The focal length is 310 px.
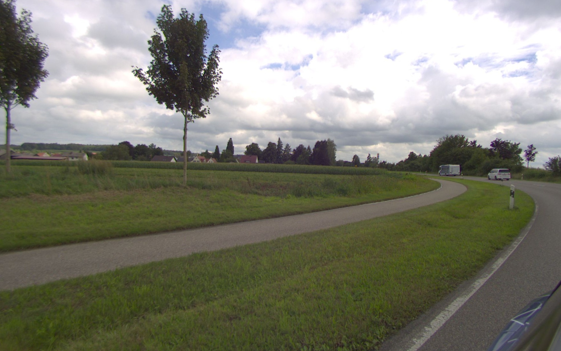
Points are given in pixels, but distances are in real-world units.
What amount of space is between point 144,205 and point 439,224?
9164 mm

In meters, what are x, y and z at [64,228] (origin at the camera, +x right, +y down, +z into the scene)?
(-5.02, 1.18, 7.04)

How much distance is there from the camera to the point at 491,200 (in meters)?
16.7

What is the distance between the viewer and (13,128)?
12645mm

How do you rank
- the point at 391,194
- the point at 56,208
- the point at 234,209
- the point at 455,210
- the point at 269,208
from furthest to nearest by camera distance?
1. the point at 391,194
2. the point at 455,210
3. the point at 269,208
4. the point at 234,209
5. the point at 56,208

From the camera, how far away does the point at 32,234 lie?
644 centimetres

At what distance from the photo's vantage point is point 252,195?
536 inches

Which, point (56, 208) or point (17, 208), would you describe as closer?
point (17, 208)

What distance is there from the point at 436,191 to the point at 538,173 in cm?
4483

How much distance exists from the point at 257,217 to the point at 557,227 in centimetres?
852

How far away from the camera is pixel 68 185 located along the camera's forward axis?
418 inches

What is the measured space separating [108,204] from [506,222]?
1169 cm

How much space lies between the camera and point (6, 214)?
734 cm

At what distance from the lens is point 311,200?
13963mm

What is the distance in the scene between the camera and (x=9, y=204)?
832cm

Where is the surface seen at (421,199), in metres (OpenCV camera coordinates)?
(7.71, 1.28, 16.87)

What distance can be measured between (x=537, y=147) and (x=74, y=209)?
274 feet

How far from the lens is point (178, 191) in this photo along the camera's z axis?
1163 centimetres

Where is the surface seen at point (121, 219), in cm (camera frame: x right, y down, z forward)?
(-423, 112, 810)

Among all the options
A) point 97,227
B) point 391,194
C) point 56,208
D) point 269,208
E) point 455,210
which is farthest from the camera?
point 391,194

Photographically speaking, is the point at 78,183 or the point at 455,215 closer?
the point at 78,183

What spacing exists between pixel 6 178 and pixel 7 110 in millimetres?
2963

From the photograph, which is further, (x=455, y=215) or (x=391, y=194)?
(x=391, y=194)
